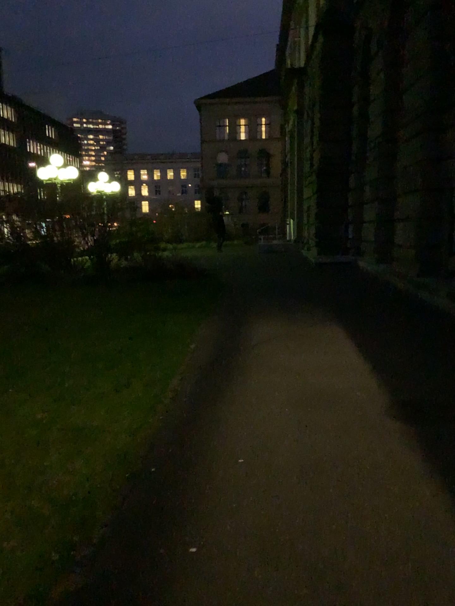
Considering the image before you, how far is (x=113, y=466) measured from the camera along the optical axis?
303 centimetres

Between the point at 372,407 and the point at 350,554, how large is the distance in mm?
1732

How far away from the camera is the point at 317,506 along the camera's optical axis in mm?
2551

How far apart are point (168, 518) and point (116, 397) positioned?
177 cm

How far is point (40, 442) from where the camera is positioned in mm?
3309

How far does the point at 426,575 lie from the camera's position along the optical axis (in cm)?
206

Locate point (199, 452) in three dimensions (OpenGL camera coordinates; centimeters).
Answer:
(-18, -99, -321)

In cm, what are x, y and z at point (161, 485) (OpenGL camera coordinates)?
(-37, -106, -282)

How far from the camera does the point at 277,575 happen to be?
209 centimetres

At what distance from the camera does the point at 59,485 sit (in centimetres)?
280

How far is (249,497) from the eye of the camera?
266 centimetres

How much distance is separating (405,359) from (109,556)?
3.55 m

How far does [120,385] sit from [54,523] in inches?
78.5

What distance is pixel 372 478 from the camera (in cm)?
280

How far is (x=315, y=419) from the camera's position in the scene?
3637mm

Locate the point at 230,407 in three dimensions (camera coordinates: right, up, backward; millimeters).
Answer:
(26, -870, -3941)
